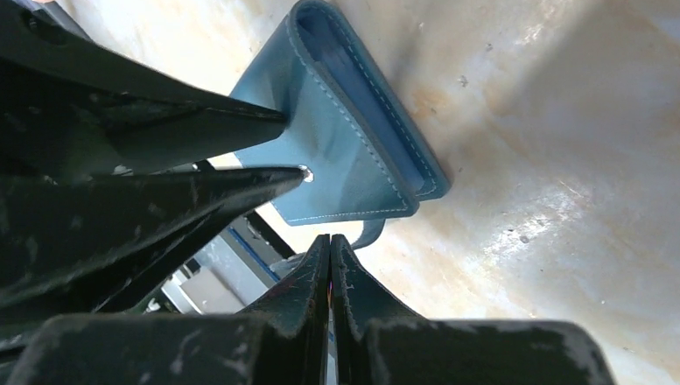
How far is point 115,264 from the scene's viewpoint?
0.103 metres

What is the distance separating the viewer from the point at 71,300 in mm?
96

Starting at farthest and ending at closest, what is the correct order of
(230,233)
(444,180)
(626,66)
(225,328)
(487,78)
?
1. (230,233)
2. (444,180)
3. (487,78)
4. (626,66)
5. (225,328)

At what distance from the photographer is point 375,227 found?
6.38 inches

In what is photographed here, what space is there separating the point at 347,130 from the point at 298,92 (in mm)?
22

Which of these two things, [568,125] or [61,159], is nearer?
[568,125]

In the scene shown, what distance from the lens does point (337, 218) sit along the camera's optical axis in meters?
0.158

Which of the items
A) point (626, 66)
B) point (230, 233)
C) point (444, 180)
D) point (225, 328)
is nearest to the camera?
point (225, 328)

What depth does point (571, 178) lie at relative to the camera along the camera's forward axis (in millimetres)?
94

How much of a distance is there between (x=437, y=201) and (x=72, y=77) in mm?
113

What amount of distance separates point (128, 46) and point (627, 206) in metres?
0.326

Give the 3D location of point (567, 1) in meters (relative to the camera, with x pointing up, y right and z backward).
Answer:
(0.037, 0.044, -0.072)

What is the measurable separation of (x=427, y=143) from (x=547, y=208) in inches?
1.58

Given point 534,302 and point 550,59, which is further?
point 534,302

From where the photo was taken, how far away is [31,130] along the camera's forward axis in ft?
0.306

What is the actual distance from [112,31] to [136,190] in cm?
27.6

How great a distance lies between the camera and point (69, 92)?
86 mm

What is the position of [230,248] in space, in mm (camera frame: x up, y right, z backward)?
(-66, -130, -453)

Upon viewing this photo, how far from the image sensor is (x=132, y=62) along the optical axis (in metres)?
0.100

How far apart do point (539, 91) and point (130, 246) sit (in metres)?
0.097

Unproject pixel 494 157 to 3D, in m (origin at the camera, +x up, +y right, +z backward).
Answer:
(0.010, 0.044, -0.108)

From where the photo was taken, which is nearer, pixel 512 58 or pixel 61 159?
pixel 512 58

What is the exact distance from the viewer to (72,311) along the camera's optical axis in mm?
96
